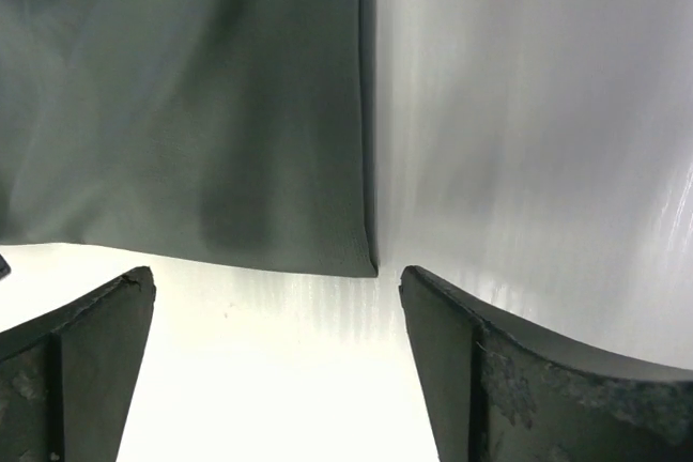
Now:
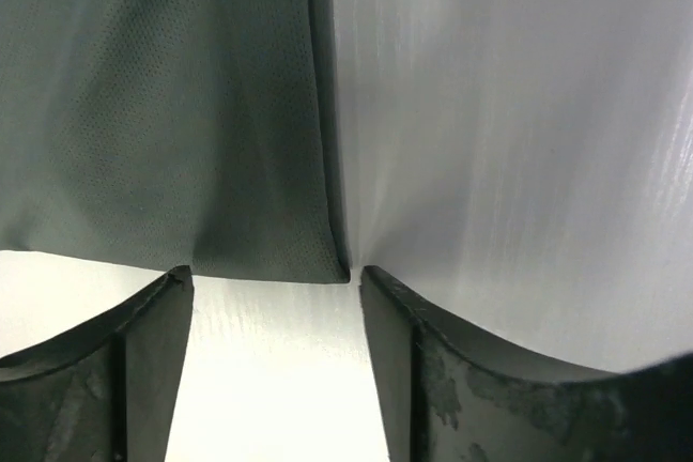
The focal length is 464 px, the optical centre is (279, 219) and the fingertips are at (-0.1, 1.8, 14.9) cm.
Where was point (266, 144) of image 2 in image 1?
[314, 152]
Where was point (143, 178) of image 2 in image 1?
[204, 177]
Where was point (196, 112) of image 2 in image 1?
[255, 122]
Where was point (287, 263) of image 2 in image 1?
[322, 257]
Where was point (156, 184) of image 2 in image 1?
[214, 183]
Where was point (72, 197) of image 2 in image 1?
[138, 191]
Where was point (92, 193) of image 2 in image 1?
[157, 188]
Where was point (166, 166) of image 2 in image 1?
[224, 167]
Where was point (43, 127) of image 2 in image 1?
[118, 130]
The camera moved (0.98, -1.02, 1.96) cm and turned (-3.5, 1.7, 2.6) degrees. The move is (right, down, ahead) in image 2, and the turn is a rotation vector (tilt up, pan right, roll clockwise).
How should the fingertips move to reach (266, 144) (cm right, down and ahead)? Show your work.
Match in image 1: (314, 152)
Lens distortion: small
Without the rotation = (314, 152) rotated by (3.5, -1.7, -2.6) degrees = (297, 122)
Disparity in x = 297 − 266 = 31 px
Pixels from centre = 297 − 279 = 18 px
Depth = (focal length × move right − pixels from centre × move ahead) ÷ disparity = (464 × 0.98 − 18 × 1.96) ÷ 31 = (454.72 − 35.28) ÷ 31 = 419.44 ÷ 31 = 13.5 cm
Right of the camera = (x − centre x) × depth ÷ focal length = (266 − 279) × 13.5 ÷ 464 = -0.4 cm
Down from the camera = (y − centre y) × depth ÷ focal length = (144 − 219) × 13.5 ÷ 464 = -2.2 cm
From the fingertips = (right, down, depth) − fingertips = (-0.4, -2.2, 13.5) − (-0.1, 1.8, 14.9) = (-0.3, -4.0, -1.4) cm
Between the fingers? no
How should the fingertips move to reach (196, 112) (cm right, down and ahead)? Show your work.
Match in image 1: (255, 122)
Lens distortion: small
Without the rotation = (255, 122) rotated by (3.5, -1.7, -2.6) degrees = (236, 93)
Disparity in x = 236 − 196 = 40 px
Pixels from centre = 236 − 279 = -43 px
Depth = (focal length × move right − pixels from centre × move ahead) ÷ disparity = (464 × 0.98 − (-43) × 1.96) ÷ 40 = (454.72 − (-84.28)) ÷ 40 = 539 ÷ 40 = 13.5 cm
Right of the camera = (x − centre x) × depth ÷ focal length = (196 − 279) × 13.5 ÷ 464 = -2.4 cm
Down from the camera = (y − centre y) × depth ÷ focal length = (112 − 219) × 13.5 ÷ 464 = -3.1 cm
From the fingertips = (right, down, depth) − fingertips = (-2.4, -3.1, 13.5) − (-0.1, 1.8, 14.9) = (-2.3, -4.9, -1.4) cm
Between the fingers? no
